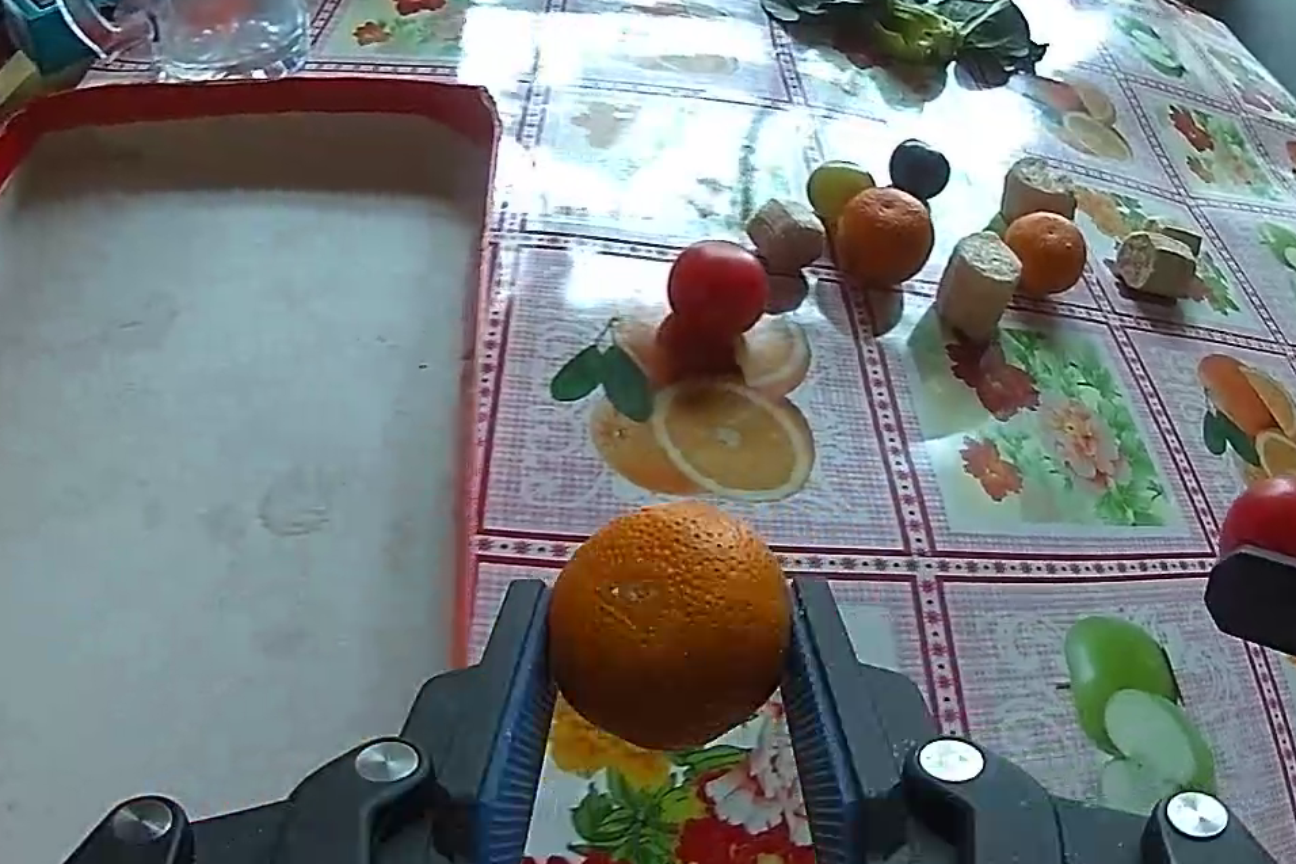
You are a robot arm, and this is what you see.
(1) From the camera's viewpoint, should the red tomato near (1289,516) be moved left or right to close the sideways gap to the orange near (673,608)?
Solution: left
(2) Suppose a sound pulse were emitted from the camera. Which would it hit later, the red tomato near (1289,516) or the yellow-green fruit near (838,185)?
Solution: the yellow-green fruit
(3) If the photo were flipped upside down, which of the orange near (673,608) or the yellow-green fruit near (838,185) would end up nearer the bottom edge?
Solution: the yellow-green fruit
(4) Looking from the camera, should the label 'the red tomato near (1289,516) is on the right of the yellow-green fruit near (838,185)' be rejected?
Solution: no
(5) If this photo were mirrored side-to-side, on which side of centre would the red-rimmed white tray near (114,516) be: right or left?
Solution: right
